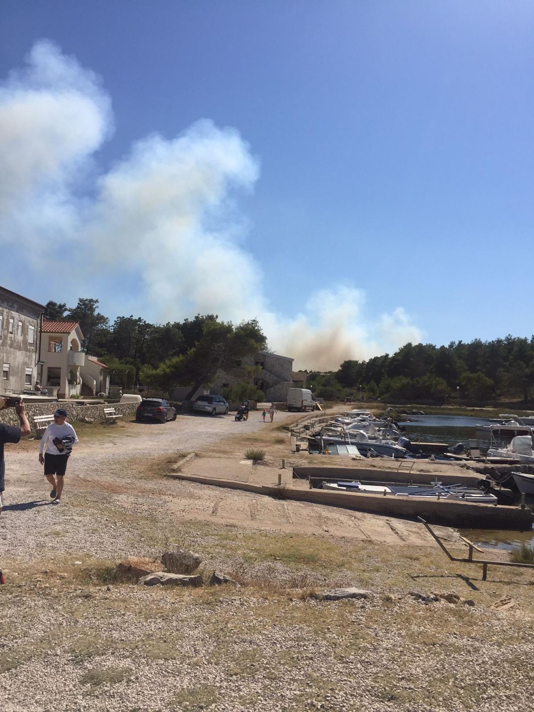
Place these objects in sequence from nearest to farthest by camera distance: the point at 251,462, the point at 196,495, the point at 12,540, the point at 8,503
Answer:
the point at 12,540
the point at 8,503
the point at 196,495
the point at 251,462

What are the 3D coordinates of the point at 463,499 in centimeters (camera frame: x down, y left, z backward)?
(474, -651, -1748)

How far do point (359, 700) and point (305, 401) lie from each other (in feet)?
184

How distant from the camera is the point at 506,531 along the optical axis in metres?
15.2

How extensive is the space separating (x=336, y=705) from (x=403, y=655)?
3.45 feet

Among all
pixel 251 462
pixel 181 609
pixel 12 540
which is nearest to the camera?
pixel 181 609

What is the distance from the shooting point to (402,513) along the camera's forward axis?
14.8 metres

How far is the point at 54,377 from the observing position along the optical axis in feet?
152

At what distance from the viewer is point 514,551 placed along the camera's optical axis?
10.2 m

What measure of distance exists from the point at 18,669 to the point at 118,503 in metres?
6.95

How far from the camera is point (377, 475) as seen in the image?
2028cm

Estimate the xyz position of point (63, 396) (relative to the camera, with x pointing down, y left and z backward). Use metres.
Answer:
(3.43, 17.35, -44.97)

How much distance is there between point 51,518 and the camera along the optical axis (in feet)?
28.6

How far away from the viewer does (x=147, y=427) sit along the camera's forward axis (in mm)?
29375

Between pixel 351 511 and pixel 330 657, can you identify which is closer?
pixel 330 657

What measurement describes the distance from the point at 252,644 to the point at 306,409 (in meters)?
56.2

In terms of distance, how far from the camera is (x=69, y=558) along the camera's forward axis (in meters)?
6.82

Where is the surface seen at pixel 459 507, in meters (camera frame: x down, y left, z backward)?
(4.49, -5.71, -15.68)

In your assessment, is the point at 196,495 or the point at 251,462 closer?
the point at 196,495

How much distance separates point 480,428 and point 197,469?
31.3m

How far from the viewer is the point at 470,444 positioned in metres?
37.5

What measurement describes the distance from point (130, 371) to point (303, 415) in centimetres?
3062

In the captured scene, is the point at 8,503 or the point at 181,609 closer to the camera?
the point at 181,609
